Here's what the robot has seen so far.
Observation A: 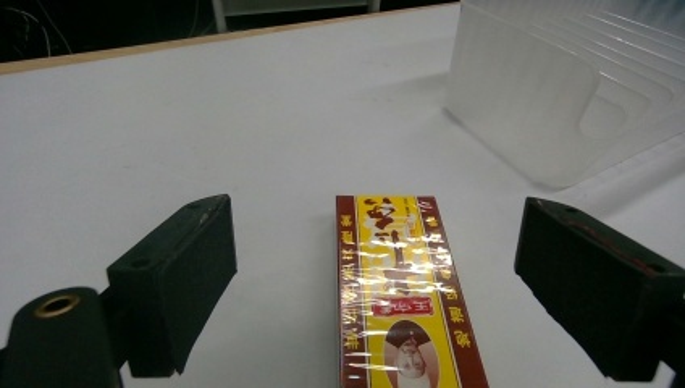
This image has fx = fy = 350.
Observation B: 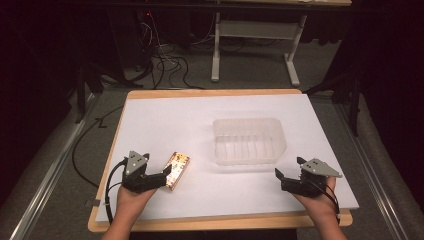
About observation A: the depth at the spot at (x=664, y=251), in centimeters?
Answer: 21.9 centimetres
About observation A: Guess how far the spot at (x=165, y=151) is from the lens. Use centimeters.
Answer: 26.1 centimetres
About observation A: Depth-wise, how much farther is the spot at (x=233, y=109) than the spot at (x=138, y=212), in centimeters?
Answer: 8.2 centimetres
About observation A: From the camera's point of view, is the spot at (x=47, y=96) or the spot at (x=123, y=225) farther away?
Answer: the spot at (x=47, y=96)
